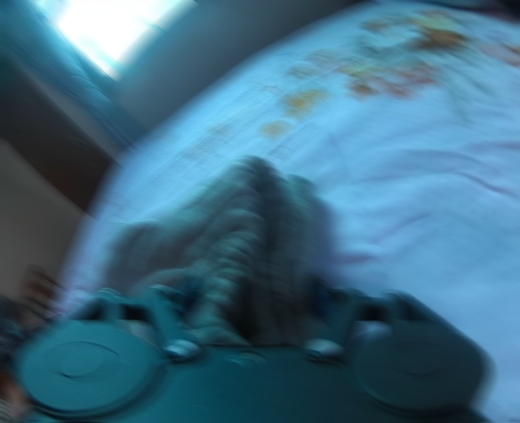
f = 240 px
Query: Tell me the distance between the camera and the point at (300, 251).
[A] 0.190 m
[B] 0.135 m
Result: B
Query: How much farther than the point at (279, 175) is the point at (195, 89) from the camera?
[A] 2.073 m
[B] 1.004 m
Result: B
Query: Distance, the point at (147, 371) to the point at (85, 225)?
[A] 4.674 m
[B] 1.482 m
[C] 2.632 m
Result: C
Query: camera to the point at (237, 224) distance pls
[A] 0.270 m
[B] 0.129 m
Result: B
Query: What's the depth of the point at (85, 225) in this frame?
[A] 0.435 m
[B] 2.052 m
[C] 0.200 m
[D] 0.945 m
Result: B
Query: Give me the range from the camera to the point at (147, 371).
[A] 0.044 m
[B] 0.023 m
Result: A
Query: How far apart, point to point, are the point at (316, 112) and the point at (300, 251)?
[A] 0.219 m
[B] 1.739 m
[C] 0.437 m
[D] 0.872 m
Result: A
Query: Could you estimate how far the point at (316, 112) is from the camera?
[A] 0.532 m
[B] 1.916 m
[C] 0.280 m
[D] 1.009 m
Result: C
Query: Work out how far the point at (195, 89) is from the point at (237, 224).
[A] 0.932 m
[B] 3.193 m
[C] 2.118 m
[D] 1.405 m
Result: D
